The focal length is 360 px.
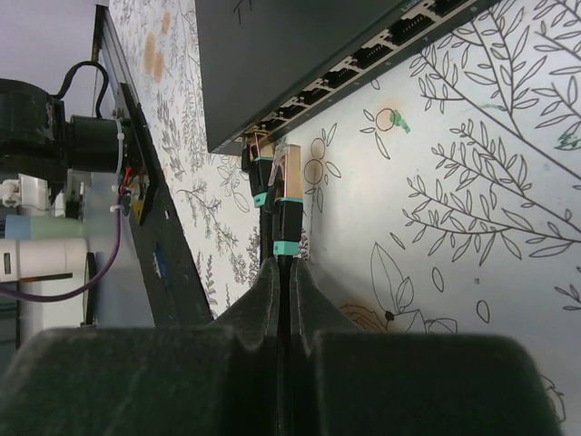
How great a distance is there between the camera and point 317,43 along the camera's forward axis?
0.116 metres

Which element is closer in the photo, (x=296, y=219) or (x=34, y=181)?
(x=296, y=219)

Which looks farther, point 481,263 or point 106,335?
point 481,263

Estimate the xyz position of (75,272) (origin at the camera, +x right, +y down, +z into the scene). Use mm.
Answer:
(-467, 109, 768)

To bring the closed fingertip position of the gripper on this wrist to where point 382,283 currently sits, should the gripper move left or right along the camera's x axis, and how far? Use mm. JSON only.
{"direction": "right", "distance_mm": 34}

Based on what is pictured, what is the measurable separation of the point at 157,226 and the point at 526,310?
1.075 feet

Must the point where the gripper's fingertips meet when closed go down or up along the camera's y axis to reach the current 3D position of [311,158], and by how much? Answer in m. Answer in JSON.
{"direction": "up", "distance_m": 0.047}

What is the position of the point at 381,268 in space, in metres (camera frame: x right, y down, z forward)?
(0.033, 0.017, 0.128)

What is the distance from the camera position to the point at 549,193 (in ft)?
0.282

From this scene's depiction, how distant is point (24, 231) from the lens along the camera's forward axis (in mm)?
786

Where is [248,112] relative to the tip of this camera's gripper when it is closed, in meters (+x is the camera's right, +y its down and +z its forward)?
(-0.017, -0.066, 0.003)

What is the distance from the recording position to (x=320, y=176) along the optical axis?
153mm

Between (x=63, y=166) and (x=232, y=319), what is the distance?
358 mm

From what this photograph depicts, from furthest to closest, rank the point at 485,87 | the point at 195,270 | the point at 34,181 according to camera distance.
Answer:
the point at 34,181
the point at 195,270
the point at 485,87

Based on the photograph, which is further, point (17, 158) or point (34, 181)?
point (34, 181)

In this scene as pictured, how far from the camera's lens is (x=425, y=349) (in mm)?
33

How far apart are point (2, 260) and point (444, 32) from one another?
84.3cm

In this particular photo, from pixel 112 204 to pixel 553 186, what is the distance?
571 mm

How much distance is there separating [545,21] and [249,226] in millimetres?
154

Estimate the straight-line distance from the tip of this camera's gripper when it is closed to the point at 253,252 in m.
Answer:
0.055

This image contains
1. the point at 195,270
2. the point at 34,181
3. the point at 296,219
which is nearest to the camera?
the point at 296,219

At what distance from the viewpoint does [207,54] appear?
0.594 feet

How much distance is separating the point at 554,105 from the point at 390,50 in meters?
0.049

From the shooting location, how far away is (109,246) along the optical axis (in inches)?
22.23

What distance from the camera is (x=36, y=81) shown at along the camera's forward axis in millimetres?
604

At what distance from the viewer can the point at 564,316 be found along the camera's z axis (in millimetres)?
84

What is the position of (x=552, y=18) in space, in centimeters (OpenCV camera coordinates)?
(6.3, -4.9, 8.5)
